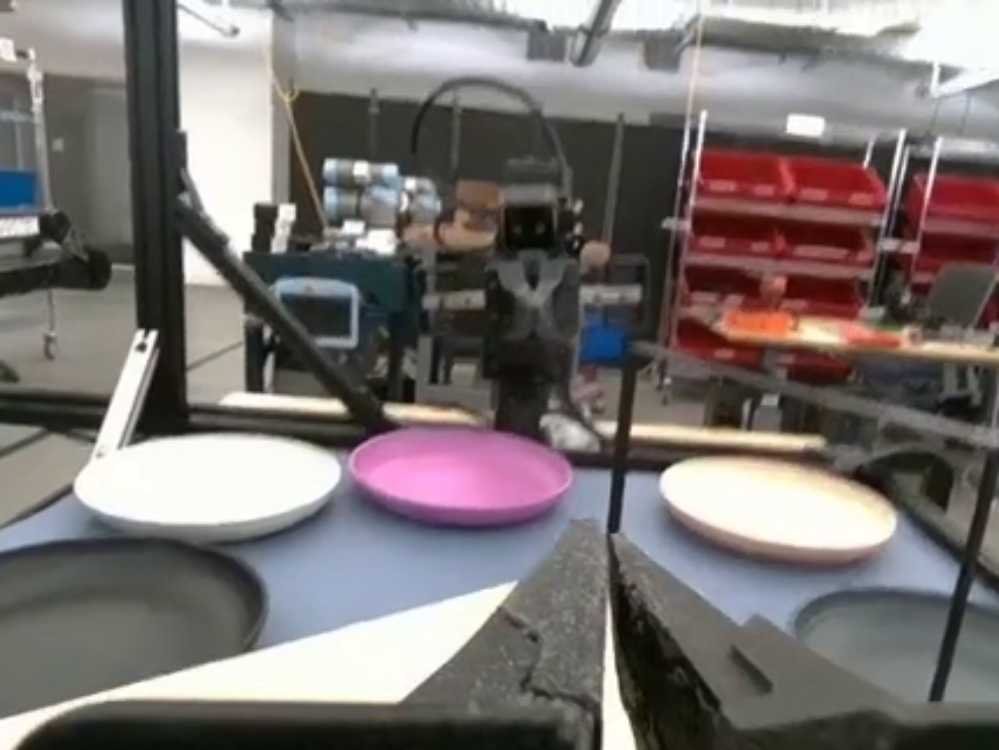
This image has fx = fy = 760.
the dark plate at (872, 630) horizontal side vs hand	Right.
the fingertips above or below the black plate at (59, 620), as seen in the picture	Above.
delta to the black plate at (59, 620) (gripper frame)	Left by 265mm, down by 195mm, forward by 250mm.
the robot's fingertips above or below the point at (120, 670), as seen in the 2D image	Above.
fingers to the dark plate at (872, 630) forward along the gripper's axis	296mm.
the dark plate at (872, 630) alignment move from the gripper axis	Right by 209mm, down by 234mm.
